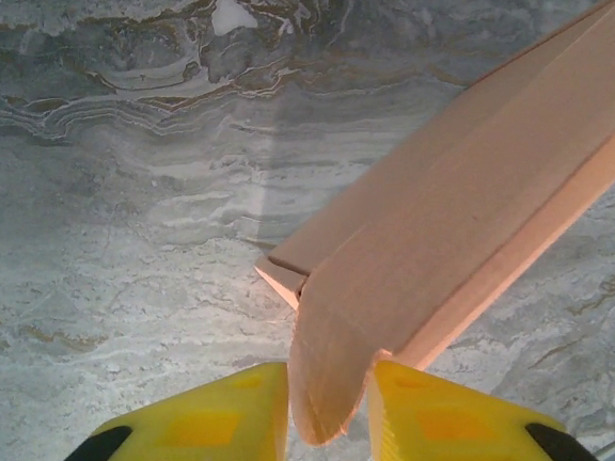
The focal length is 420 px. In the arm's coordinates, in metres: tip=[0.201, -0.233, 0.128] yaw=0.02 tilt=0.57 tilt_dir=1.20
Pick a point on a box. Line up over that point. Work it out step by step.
Box: at (475, 216)
Going straight down, the gripper lands at: (271, 316)
Error right in the picture ≈ 0.045 m
Error up in the picture ≈ 0.039 m
Picture right, in the arm's axes = (cos(yaw), sin(yaw)) = (cos(0.02), sin(0.02)) = (1.000, 0.020)
Picture up, in the arm's axes = (-sin(yaw), cos(yaw)) = (-0.020, 1.000)
Move = error right × picture right + error up × picture up = 0.045 × (1.000, 0.020) + 0.039 × (-0.020, 1.000) = (0.044, 0.040) m
Target = tip + move = (0.201, -0.233) + (0.044, 0.040) = (0.245, -0.193) m
Length of the move = √(0.044² + 0.040²) = 0.059 m
Lined up before moving (within 0.02 m)? 0.059 ≥ 0.02, so no
